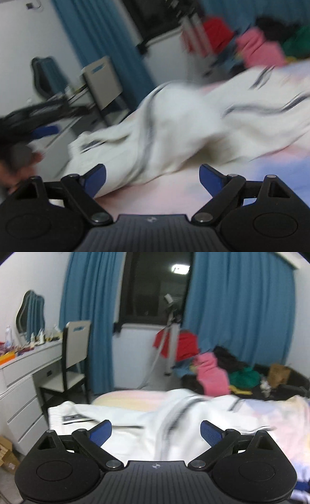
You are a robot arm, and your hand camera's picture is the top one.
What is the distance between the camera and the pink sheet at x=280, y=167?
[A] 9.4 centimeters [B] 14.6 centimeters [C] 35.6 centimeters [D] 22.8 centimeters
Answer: D
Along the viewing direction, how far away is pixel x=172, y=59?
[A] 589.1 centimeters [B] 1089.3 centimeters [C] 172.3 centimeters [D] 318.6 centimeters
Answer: C
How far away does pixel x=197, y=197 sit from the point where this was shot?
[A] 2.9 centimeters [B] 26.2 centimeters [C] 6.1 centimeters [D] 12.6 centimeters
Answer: B
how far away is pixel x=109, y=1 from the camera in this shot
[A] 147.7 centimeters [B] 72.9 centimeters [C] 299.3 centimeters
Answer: A
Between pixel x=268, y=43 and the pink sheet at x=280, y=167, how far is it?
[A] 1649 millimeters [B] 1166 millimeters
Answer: B
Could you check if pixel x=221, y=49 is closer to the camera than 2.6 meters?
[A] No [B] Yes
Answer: B
